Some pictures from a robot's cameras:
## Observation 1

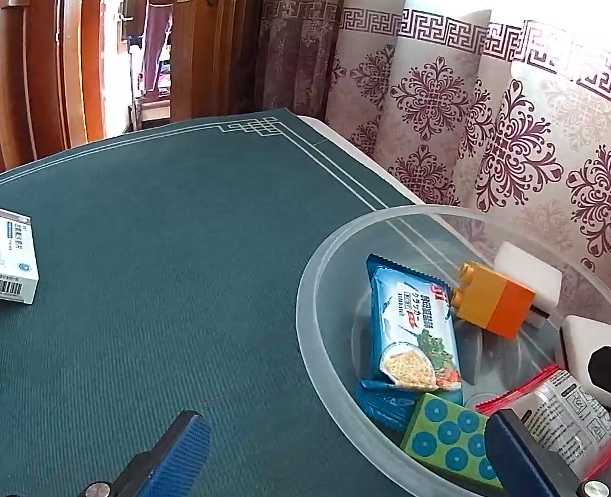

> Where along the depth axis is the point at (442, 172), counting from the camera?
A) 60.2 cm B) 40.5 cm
A)
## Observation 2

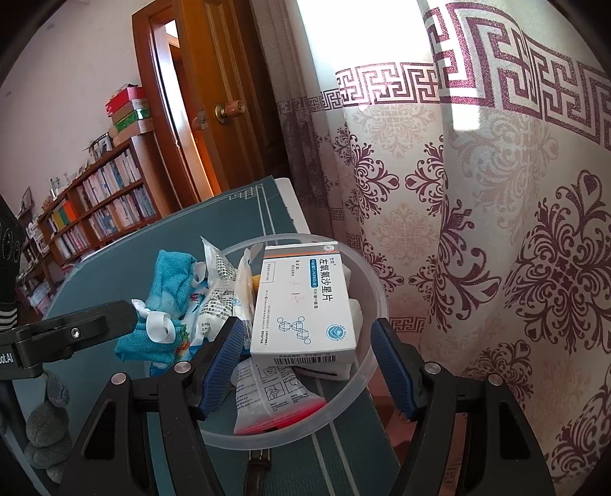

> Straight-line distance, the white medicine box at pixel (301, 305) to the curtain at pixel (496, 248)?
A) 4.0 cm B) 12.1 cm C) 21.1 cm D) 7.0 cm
B)
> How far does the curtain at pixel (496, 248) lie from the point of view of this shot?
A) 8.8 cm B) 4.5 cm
A)
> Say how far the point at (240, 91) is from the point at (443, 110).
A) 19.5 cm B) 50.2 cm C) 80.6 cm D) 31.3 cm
C)
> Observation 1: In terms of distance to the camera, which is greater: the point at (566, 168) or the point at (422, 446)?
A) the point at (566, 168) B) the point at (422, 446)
A)
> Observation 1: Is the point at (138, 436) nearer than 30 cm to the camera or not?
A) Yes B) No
A)
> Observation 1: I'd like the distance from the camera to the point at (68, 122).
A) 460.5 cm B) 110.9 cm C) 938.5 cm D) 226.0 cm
B)
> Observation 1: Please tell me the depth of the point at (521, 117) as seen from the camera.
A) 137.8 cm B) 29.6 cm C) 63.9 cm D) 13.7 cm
B)
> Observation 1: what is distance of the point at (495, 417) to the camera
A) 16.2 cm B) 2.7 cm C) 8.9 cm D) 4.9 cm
C)
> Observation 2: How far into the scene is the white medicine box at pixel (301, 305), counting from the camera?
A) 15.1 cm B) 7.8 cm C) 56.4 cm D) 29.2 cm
A)
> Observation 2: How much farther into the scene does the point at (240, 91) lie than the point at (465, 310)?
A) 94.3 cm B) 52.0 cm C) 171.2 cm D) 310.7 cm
B)
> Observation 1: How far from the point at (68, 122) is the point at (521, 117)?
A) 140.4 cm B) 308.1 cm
A)
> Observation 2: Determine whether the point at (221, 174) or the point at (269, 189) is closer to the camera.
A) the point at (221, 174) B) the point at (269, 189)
B)
